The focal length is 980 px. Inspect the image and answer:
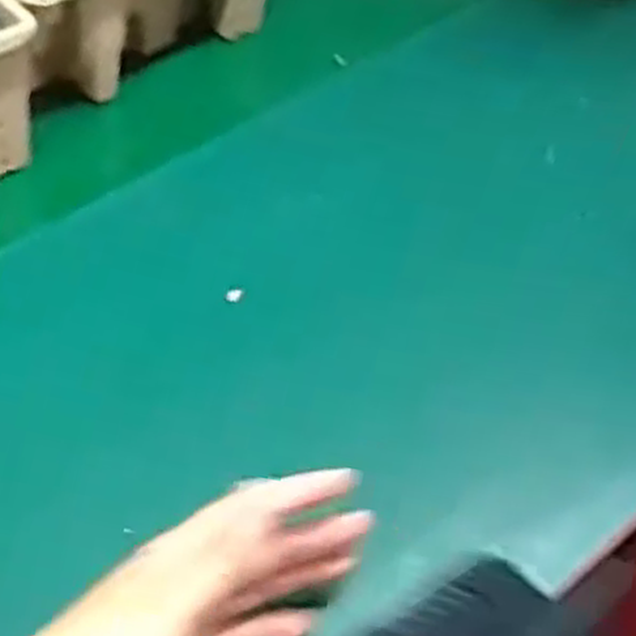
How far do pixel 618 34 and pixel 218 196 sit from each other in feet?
1.181

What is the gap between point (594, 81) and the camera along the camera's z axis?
756mm

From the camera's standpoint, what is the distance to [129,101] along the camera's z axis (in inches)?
26.80

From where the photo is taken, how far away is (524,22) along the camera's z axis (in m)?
0.783

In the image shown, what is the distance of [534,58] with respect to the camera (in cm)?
76.1

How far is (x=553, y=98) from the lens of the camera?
0.738 m

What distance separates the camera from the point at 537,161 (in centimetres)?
69.7

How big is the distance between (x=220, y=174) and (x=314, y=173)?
0.244ft

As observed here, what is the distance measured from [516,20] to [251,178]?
0.270 meters

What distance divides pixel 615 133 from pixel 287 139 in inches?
9.10

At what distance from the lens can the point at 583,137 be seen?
0.714 meters

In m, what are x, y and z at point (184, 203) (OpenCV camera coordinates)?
(-0.085, -0.072, 0.611)

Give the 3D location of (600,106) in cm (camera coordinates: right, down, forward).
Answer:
(19.9, -15.2, 73.9)

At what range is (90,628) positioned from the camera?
1.105 ft

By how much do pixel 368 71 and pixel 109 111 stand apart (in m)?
0.195

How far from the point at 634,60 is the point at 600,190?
5.67 inches

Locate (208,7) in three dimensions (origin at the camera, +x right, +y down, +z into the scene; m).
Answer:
(-0.085, -0.237, 0.743)

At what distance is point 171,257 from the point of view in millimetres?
598
